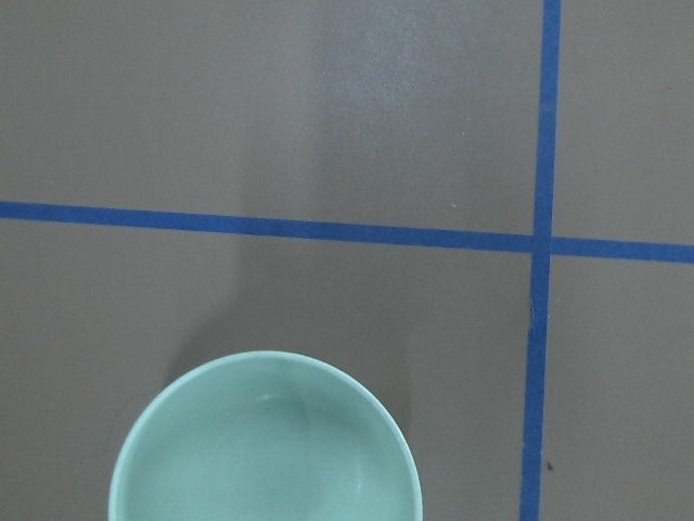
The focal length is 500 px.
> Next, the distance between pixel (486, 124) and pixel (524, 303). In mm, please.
104 millimetres
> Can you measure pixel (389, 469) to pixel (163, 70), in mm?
257 millimetres
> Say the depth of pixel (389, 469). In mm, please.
242 millimetres
